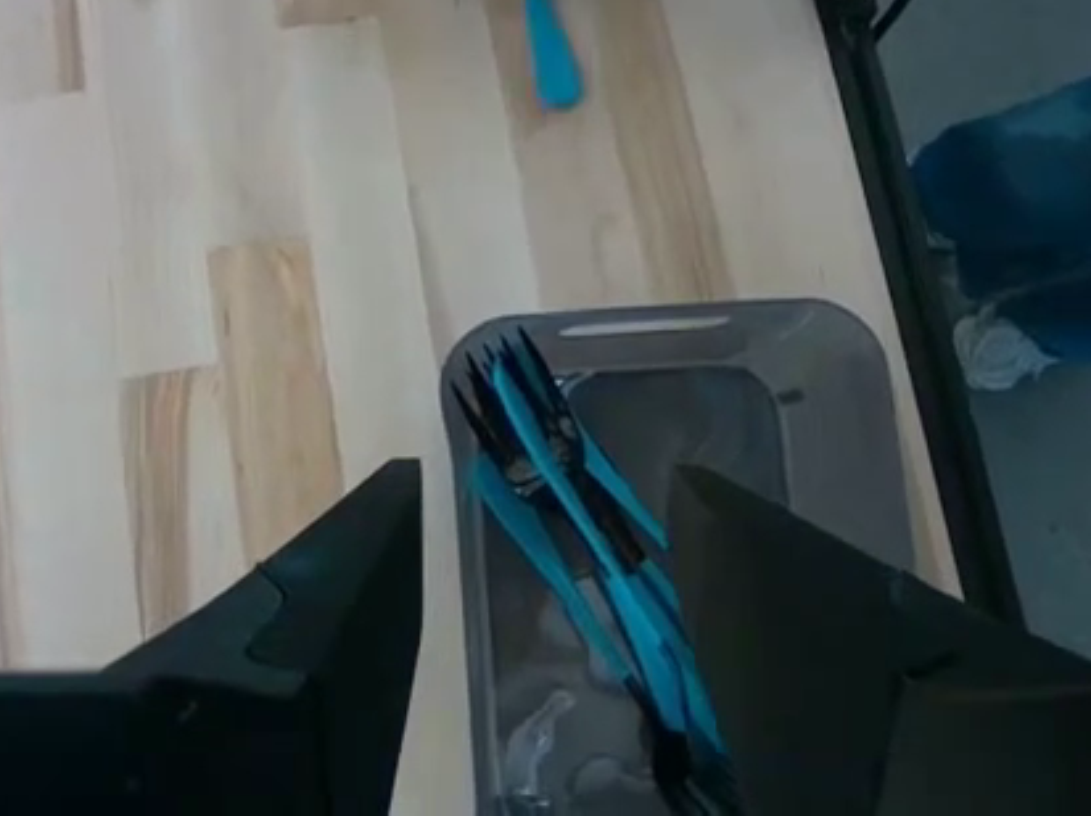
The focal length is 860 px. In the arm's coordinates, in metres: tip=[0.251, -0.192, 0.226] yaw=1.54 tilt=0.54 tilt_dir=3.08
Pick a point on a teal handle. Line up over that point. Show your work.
Teal handle: at (558, 85)
Spot straight below the gripper: (490, 510)
Error right in the image: about 0.031 m
Error up in the image: about 0.176 m
Image right, in the arm's axes = (cos(yaw), sin(yaw)) = (cos(1.54), sin(1.54)) = (0.031, 1.000)
Image up, in the arm's axes = (-sin(yaw), cos(yaw)) = (-1.000, 0.031)
Move = error right * image right + error up * image up = 0.031 * (0.031, 1.000) + 0.176 * (-1.000, 0.031) = (-0.175, 0.036) m
New position = tip + move = (0.251, -0.192) + (-0.175, 0.036) = (0.076, -0.156) m
Distance to move = sqrt((-0.175)^2 + 0.036^2) = 0.179 m
Lined up already (within 0.02 m)? 0.179 >= 0.02, so no
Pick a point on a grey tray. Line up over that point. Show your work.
Grey tray: at (735, 389)
Spot straight below the gripper: (490, 510)
Error right in the image: about 0.099 m
Error up in the image: about 0.047 m
Image right, in the arm's axes = (cos(yaw), sin(yaw)) = (cos(1.54), sin(1.54)) = (0.031, 1.000)
Image up, in the arm's axes = (-sin(yaw), cos(yaw)) = (-1.000, 0.031)
Move = error right * image right + error up * image up = 0.099 * (0.031, 1.000) + 0.047 * (-1.000, 0.031) = (-0.044, 0.100) m
New position = tip + move = (0.251, -0.192) + (-0.044, 0.100) = (0.207, -0.092) m
Distance to move = sqrt((-0.044)^2 + 0.100^2) = 0.109 m
Lined up already (within 0.02 m)? 0.109 >= 0.02, so no
